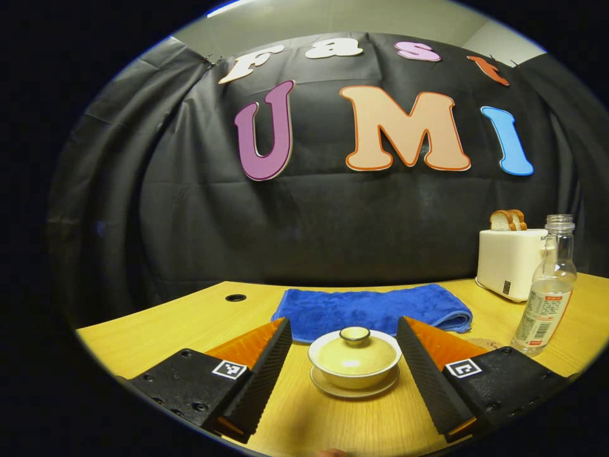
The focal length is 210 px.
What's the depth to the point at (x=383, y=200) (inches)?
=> 18.1 inches or so.
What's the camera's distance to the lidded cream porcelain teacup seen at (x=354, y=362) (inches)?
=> It's roughly 5.0 inches from the lens.
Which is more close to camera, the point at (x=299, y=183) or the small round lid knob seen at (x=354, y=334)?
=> Pretty sure it's the small round lid knob seen at (x=354, y=334).
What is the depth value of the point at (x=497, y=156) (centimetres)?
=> Roughly 35.3 centimetres.
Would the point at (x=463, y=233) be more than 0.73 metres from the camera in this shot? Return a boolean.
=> false
